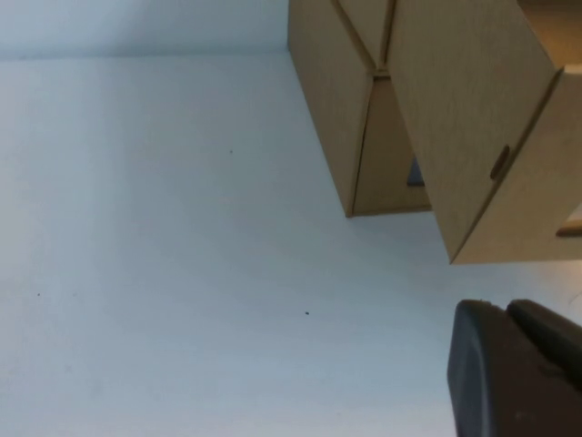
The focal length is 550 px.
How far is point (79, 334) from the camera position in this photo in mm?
400

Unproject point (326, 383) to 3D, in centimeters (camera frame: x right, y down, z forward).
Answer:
(2.2, 10.9, 37.7)

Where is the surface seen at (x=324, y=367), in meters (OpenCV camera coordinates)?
(0.022, 0.100, 0.386)

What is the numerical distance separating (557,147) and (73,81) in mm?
585

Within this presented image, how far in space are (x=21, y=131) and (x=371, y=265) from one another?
0.39 meters

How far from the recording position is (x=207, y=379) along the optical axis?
14.85 inches

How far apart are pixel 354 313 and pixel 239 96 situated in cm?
33.3

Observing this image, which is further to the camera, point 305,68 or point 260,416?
point 305,68

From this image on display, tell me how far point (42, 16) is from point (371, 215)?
0.47 meters

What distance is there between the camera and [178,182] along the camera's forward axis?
0.53 metres

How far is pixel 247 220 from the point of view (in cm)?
49.3

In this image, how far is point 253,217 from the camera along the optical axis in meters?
0.50

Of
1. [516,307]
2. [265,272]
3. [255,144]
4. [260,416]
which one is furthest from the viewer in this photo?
[255,144]

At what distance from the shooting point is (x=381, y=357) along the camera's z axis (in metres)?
0.39

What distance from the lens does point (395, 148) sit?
0.45m

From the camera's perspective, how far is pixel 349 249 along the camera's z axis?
47.1 centimetres

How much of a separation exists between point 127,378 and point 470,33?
29.7 centimetres

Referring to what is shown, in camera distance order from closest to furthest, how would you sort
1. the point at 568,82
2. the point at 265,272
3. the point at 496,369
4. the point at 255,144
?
the point at 496,369
the point at 568,82
the point at 265,272
the point at 255,144

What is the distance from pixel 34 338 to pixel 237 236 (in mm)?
174

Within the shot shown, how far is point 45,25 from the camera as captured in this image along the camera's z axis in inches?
26.37

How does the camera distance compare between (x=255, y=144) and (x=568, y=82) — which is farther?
(x=255, y=144)

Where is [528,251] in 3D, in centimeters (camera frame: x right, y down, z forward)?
(12.1, 1.5, 28.7)

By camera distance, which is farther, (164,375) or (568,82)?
(164,375)
